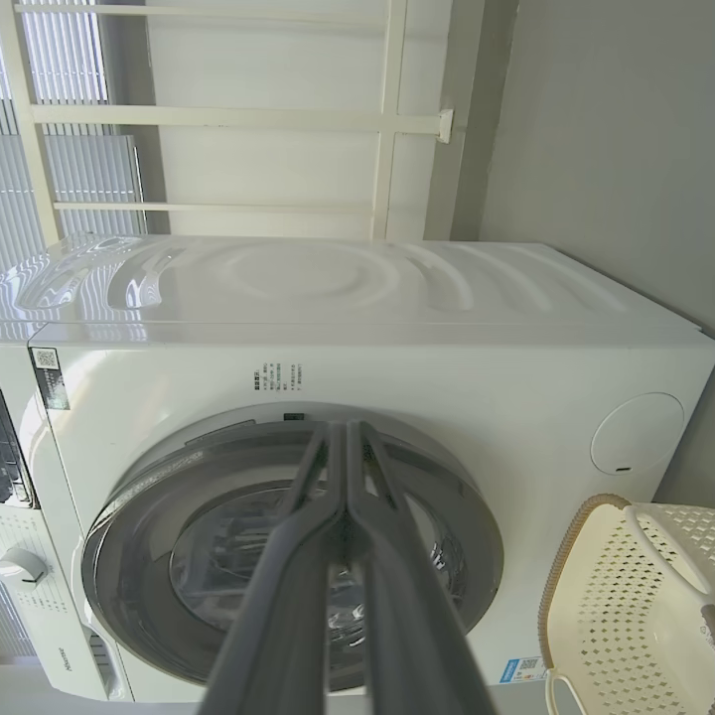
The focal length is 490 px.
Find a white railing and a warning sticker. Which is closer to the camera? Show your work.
White railing: pixel (385, 122), depth ≈ 100.5 cm
Warning sticker: pixel (279, 375), depth ≈ 41.8 cm
Compare the depths: 41.8 < 100.5
Answer: warning sticker
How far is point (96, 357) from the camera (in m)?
0.404
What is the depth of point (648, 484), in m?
0.501
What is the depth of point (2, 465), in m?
0.447
